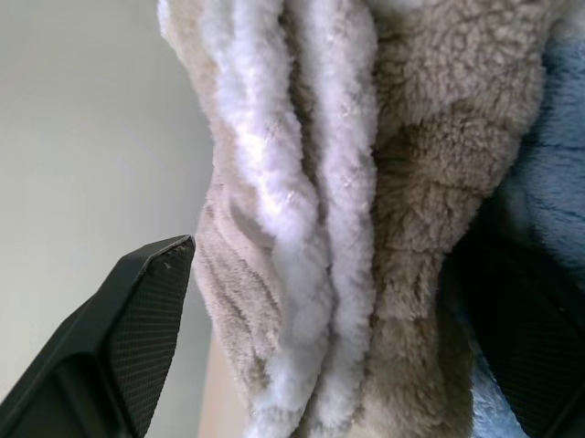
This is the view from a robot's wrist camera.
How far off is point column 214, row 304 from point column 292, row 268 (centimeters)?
about 6.2 centimeters

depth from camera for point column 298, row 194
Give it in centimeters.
about 6.1 centimeters

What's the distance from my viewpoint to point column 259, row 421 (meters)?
about 0.080 meters

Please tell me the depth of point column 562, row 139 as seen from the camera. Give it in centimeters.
about 7.2 centimeters

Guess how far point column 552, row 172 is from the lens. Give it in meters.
about 0.074 meters

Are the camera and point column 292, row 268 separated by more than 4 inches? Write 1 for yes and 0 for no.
0

